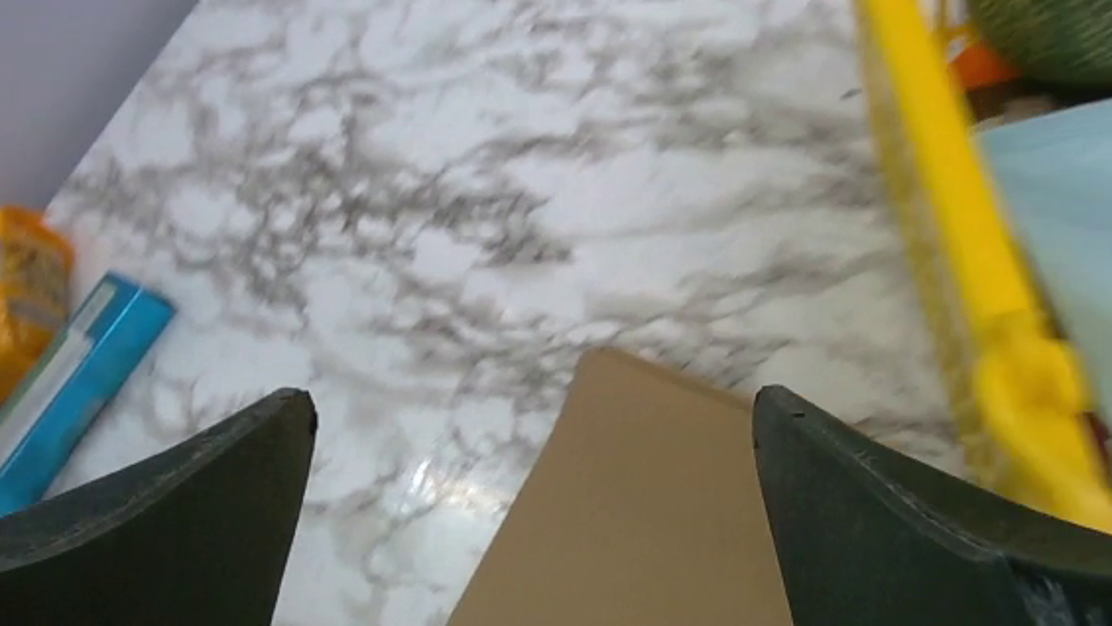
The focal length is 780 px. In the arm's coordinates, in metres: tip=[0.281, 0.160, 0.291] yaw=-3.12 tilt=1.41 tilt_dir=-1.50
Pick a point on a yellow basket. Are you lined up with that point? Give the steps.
Yellow basket: at (1016, 382)
Spot straight below the gripper: (708, 595)
Error right in the picture: about 0.094 m
Error up in the picture: about 0.008 m
Picture right, in the arm's axes = (cos(yaw), sin(yaw)) = (cos(-3.12), sin(-3.12)) = (-1.000, -0.022)
Picture up, in the arm's axes = (-sin(yaw), cos(yaw)) = (0.022, -1.000)
Move = error right * picture right + error up * picture up = 0.094 * (-1.000, -0.022) + 0.008 * (0.022, -1.000) = (-0.094, -0.010) m
Goal = tip + move = (0.281, 0.160) + (-0.094, -0.010) = (0.187, 0.150) m
Distance to move = sqrt((-0.094)^2 + (-0.010)^2) = 0.095 m
Lined up (within 0.02 m)? 0.095 >= 0.02, so no
